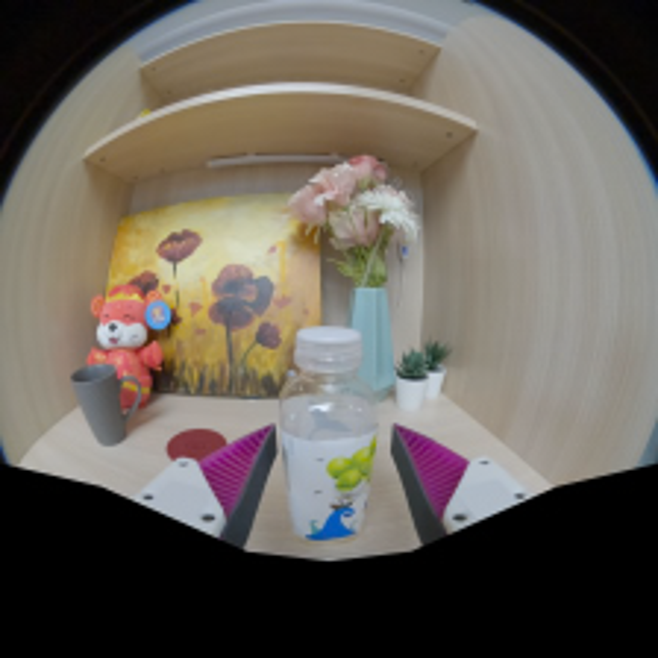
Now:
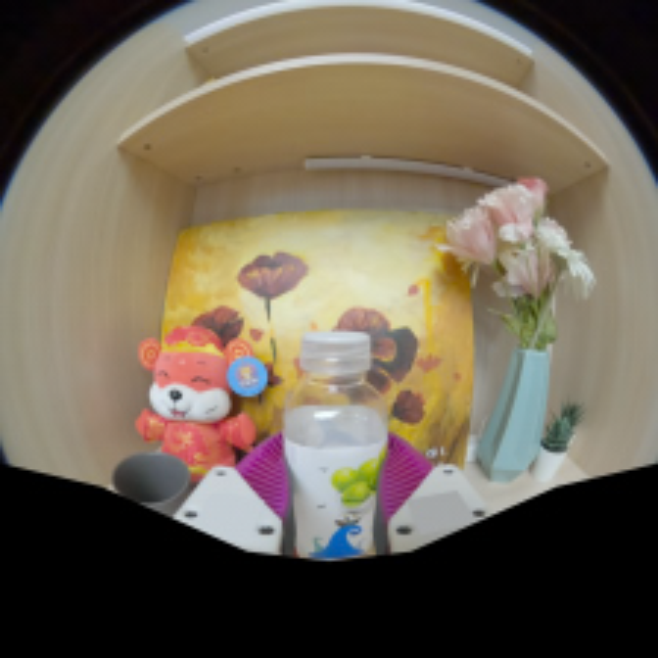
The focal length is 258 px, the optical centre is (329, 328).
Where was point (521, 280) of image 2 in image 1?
[349, 234]
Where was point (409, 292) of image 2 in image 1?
[269, 251]
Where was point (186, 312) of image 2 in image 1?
[122, 278]
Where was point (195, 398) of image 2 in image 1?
[124, 329]
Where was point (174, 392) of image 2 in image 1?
[112, 325]
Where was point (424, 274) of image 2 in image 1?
[281, 238]
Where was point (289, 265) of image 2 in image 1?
[190, 238]
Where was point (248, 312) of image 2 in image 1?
[162, 274]
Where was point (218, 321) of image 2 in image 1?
[143, 282]
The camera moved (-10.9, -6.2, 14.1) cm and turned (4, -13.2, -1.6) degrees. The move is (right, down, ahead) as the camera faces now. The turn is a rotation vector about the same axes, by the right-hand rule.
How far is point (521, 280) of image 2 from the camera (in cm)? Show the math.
Same point in image 1: (349, 234)
Lens distortion: too large to triangulate
Depth by eye ≈ 24.4 cm
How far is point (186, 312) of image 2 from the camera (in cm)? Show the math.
Same point in image 1: (122, 278)
Lens distortion: too large to triangulate
Depth by eye ≈ 38.0 cm
